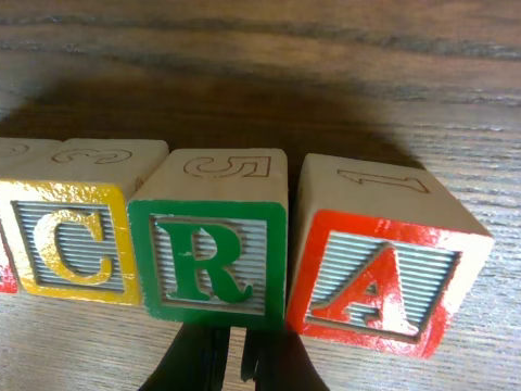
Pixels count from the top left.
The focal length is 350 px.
the cube seen at (x=395, y=244) grasp width = 3 cm
depth at the cube seen at (x=395, y=244) = 6 cm
